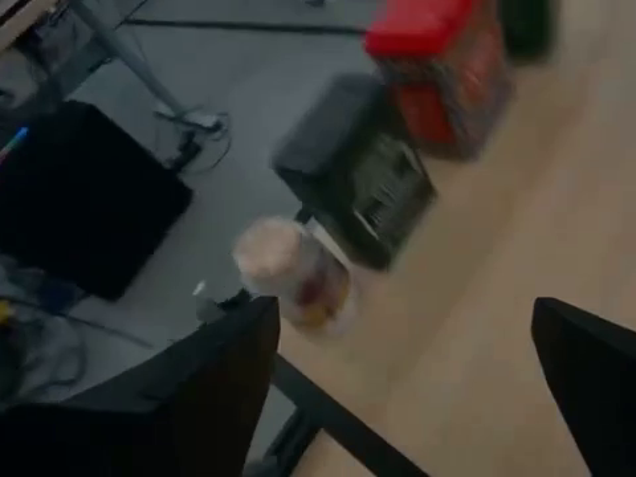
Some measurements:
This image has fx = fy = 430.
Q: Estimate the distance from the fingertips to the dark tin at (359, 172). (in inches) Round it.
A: about 4 in
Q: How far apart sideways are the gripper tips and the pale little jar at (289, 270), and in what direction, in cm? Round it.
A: left: 4 cm
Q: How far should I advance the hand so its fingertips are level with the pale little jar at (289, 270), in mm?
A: about 72 mm
